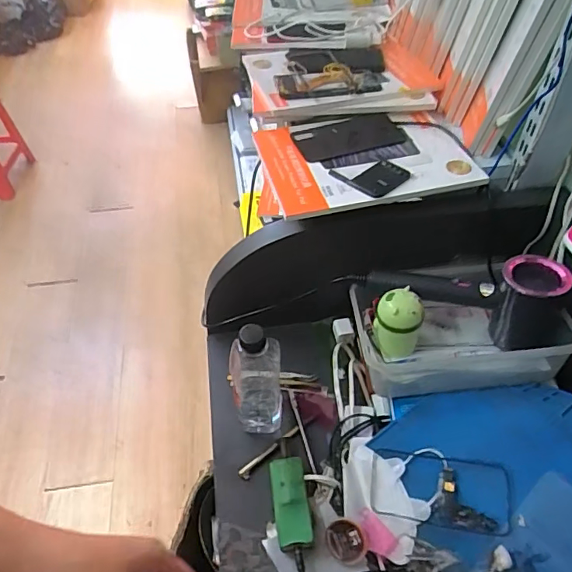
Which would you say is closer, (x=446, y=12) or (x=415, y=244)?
(x=415, y=244)

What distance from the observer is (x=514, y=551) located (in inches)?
20.84

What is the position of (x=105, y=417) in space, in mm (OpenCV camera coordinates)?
(-571, 416, 1586)

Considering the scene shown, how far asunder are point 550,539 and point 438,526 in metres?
0.111

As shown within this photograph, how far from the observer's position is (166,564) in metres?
0.374

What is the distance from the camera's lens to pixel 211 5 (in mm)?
2246

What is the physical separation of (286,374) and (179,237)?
154.6 centimetres

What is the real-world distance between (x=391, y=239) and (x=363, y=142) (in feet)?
0.470

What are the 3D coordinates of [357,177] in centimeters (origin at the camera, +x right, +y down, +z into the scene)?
(9.1, -13.8, 63.7)

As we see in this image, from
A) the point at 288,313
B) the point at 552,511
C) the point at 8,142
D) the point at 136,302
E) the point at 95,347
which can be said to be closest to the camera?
the point at 552,511

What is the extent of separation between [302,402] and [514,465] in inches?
10.85

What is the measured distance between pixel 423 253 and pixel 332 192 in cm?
16.0

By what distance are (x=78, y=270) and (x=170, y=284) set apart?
14.44 inches

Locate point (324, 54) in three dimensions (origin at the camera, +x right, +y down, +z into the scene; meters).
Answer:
(0.063, -0.379, 0.819)

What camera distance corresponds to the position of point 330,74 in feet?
2.497

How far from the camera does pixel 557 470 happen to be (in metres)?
0.532

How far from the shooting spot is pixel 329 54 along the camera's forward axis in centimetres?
81.3

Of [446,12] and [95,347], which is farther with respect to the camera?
[95,347]

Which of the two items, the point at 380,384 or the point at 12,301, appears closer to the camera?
the point at 380,384

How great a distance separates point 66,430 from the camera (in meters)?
1.566

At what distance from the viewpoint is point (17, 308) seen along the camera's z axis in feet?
6.023

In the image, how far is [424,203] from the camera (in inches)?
25.58

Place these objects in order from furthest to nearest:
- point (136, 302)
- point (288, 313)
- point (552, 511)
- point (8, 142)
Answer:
point (8, 142), point (136, 302), point (288, 313), point (552, 511)
